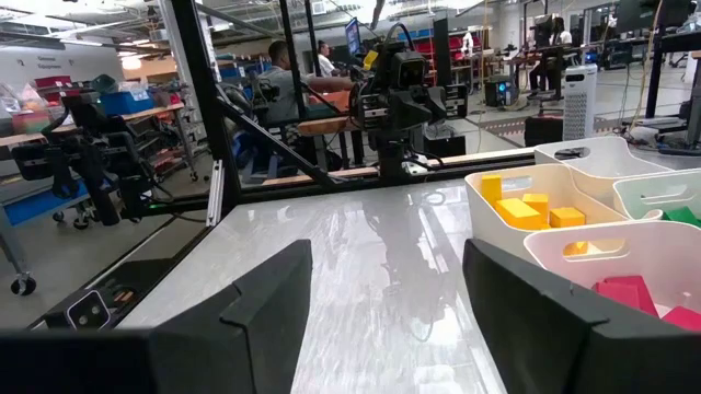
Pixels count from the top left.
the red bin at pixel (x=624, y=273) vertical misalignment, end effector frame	Down: 4.8 inches.
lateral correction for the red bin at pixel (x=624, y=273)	Right.
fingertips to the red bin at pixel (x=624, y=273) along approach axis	7.2 inches.
